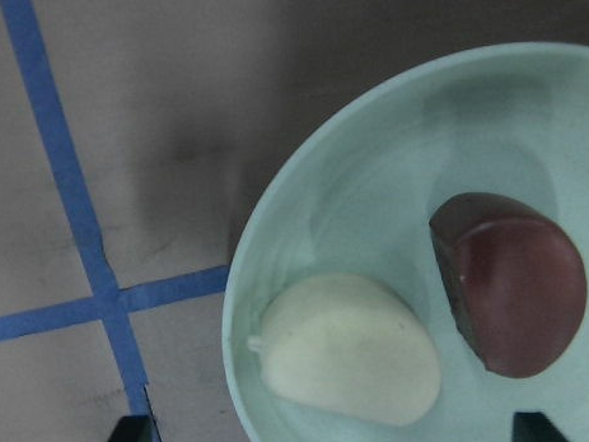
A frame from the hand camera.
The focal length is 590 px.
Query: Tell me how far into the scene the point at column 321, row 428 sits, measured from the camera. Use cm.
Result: roughly 24 cm
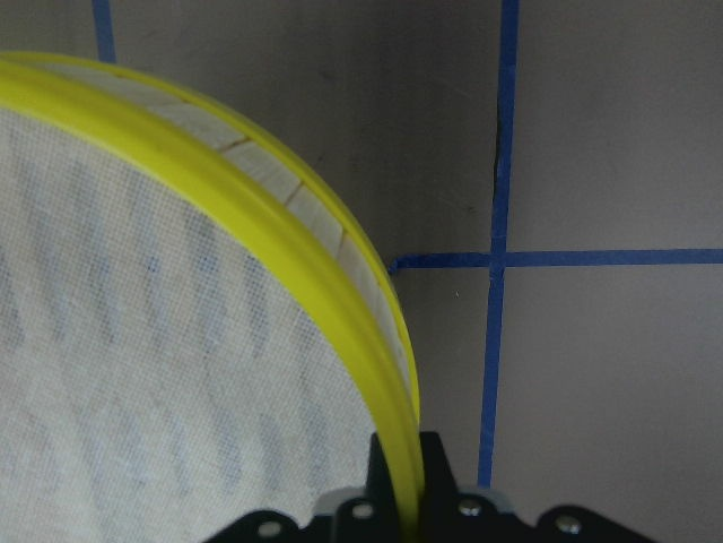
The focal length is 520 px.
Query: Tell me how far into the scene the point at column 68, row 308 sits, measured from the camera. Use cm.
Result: roughly 14 cm
